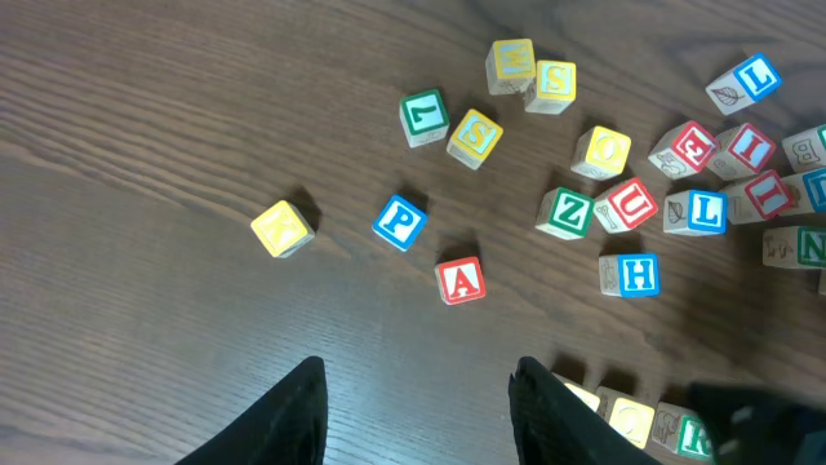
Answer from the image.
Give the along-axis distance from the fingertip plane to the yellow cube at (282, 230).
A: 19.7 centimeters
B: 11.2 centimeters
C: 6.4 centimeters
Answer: A
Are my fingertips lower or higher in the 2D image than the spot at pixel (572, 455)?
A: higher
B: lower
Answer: A
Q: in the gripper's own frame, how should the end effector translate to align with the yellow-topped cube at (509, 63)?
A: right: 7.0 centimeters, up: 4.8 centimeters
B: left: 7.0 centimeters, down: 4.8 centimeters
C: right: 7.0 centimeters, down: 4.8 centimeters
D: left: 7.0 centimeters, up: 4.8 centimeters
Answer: A
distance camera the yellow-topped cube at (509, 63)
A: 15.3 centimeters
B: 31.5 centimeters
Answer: B
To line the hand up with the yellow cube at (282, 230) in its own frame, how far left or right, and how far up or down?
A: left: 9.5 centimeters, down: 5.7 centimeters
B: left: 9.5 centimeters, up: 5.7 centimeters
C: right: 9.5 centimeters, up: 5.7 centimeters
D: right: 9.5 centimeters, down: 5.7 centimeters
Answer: A
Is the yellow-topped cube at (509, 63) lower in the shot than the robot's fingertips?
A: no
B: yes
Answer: A
